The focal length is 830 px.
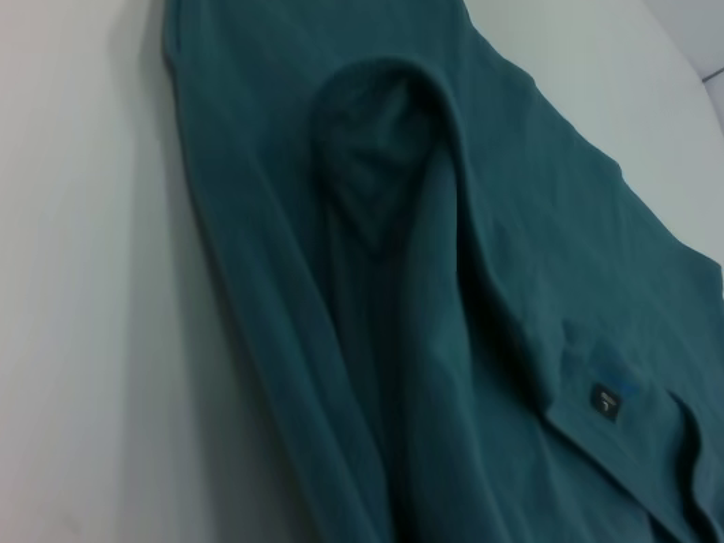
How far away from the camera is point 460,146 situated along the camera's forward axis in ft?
0.90

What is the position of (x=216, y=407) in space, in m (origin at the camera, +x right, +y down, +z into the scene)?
(-0.038, 0.035, 0.212)

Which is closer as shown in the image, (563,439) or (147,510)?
(147,510)

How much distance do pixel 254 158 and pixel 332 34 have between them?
0.11 meters

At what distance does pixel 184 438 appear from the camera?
0.20 meters

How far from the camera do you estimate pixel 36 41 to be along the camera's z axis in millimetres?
219

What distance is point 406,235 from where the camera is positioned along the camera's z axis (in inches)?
10.76

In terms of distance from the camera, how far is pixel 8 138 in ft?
0.65

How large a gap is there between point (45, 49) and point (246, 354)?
0.10 meters

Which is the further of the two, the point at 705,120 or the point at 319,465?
the point at 705,120

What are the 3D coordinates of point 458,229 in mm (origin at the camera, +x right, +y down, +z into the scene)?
(33, -14, 288)

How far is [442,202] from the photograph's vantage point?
0.909 feet

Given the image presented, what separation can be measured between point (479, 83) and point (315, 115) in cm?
20.0

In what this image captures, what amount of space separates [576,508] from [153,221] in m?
0.19

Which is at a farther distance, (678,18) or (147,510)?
(678,18)

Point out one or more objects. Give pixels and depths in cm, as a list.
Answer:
- neck tag [607,400]: 37.6 cm
- table [36,307]: 18.4 cm
- shirt [443,321]: 26.8 cm

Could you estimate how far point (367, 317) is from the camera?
10.41 inches

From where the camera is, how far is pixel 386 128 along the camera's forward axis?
280 mm
